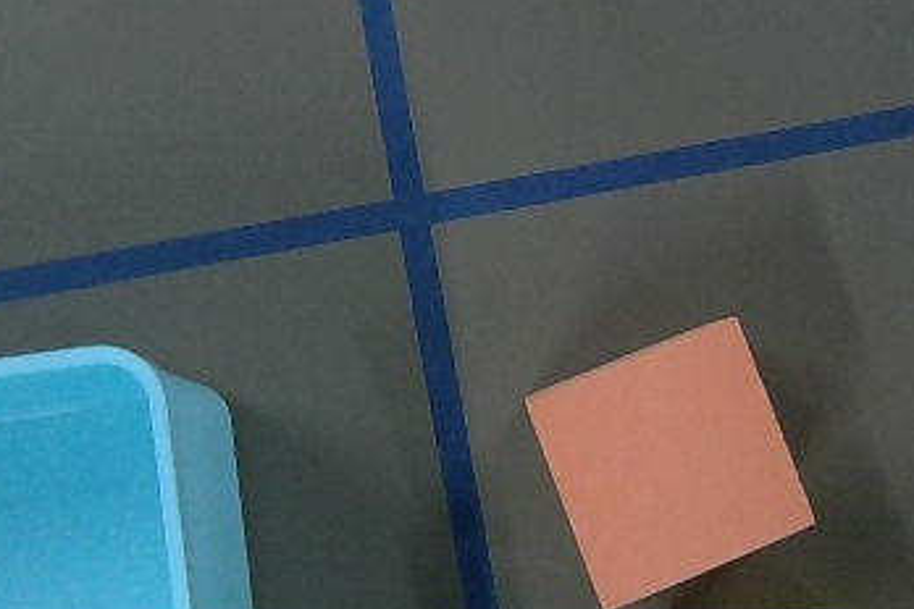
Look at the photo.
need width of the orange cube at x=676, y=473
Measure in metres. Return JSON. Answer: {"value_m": 0.062}
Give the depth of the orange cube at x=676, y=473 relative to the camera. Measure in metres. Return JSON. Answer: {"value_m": 0.331}
